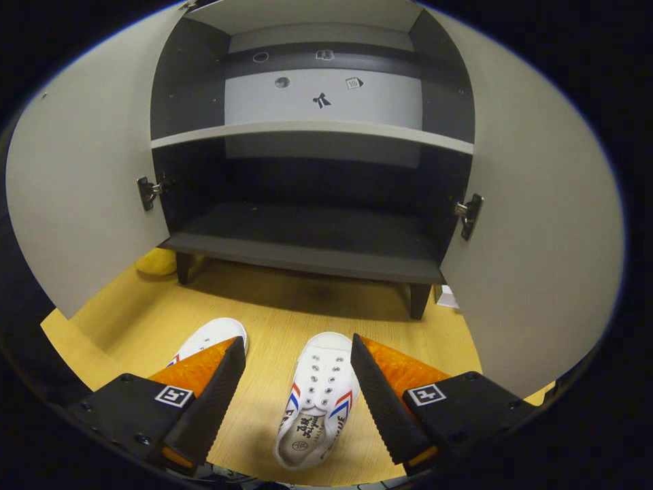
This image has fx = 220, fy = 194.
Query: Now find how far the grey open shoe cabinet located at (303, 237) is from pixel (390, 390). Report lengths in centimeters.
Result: 30.3 centimeters.
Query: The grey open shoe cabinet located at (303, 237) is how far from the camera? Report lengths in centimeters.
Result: 35.5 centimeters.
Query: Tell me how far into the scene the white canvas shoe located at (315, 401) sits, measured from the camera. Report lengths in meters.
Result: 0.171 meters.
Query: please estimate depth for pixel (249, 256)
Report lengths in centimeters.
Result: 29.0 centimeters.
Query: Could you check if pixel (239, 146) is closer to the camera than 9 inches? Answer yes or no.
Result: No.
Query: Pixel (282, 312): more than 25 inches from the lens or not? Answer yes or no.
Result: No.
